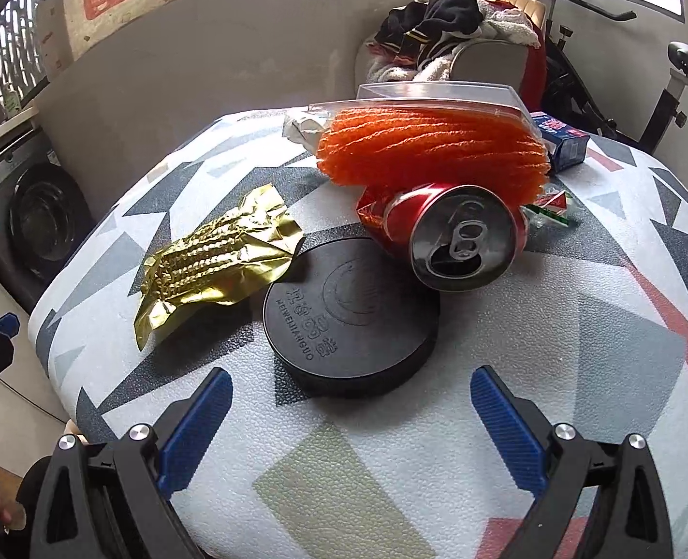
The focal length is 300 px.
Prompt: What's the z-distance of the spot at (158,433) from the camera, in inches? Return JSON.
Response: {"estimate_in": 2.6}

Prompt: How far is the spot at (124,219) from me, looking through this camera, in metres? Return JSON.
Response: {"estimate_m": 0.322}

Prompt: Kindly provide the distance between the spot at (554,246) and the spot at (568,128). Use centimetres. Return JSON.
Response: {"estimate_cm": 20.4}

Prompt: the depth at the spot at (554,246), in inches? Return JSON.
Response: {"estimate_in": 6.9}

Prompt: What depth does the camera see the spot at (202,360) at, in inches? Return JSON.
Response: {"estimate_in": 6.3}

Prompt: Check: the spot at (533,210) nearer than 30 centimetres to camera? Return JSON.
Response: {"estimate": true}

